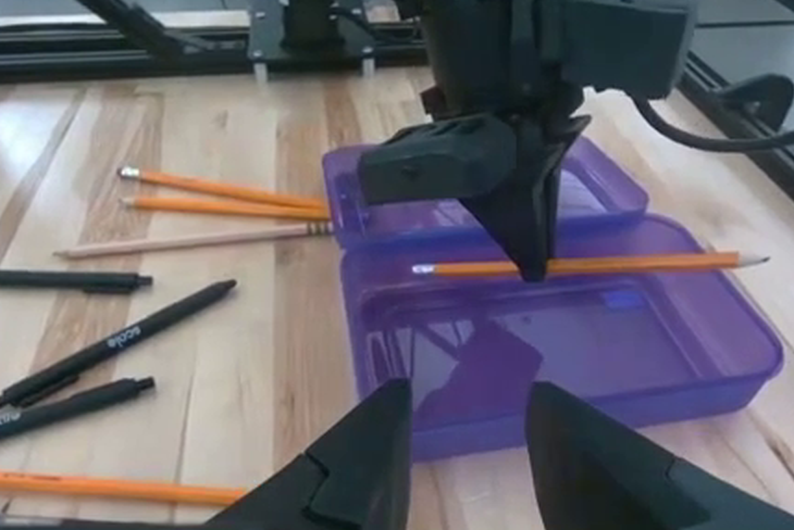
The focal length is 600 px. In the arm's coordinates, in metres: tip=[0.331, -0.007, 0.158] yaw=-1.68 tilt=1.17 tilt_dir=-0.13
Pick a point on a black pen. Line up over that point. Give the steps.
Black pen: pixel (56, 377)
Going straight down, the gripper lands: below the picture
Gap right in the picture ≈ -0.196 m
Gap up in the picture ≈ 0.137 m
Picture right, in the arm's axes = (cos(yaw), sin(yaw)) = (cos(-1.68), sin(-1.68)) = (-0.109, -0.994)
Picture up, in the arm's axes = (-sin(yaw), cos(yaw)) = (0.994, -0.109)
Move = gap right × picture right + gap up × picture up = -0.196 × (-0.109, -0.994) + 0.137 × (0.994, -0.109) = (0.158, 0.180) m
Goal = tip + move = (0.331, -0.007) + (0.158, 0.180) = (0.489, 0.173) m
Length of the move = √(0.158² + 0.180²) = 0.240 m
Lined up before the move (within 0.02 m)? 0.240 ≥ 0.02, so no
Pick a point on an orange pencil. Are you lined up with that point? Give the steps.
Orange pencil: pixel (193, 184)
Going straight down, the gripper lands: below the picture
Gap right in the picture ≈ -0.172 m
Gap up in the picture ≈ 0.324 m
Picture right, in the arm's axes = (cos(yaw), sin(yaw)) = (cos(-1.68), sin(-1.68)) = (-0.109, -0.994)
Picture up, in the arm's axes = (-sin(yaw), cos(yaw)) = (0.994, -0.109)
Move = gap right × picture right + gap up × picture up = -0.172 × (-0.109, -0.994) + 0.324 × (0.994, -0.109) = (0.341, 0.136) m
Goal = tip + move = (0.331, -0.007) + (0.341, 0.136) = (0.672, 0.129) m
Length of the move = √(0.341² + 0.136²) = 0.367 m
Lined up (within 0.02 m)? 0.367 ≥ 0.02, so no
